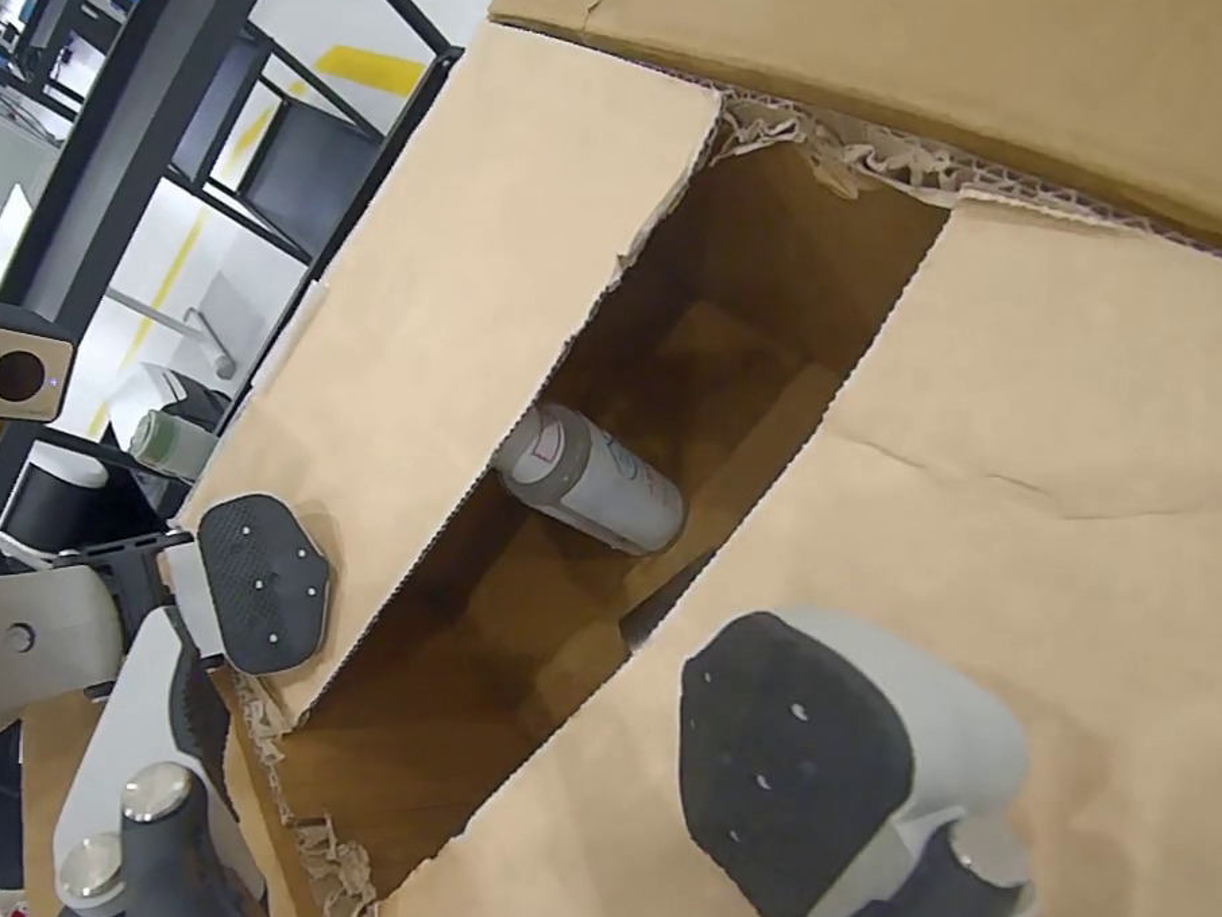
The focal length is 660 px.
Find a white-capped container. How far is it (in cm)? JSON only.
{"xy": [555, 460], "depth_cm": 23.6}
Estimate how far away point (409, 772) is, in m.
0.25
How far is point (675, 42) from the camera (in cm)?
15.9
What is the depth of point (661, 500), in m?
0.29
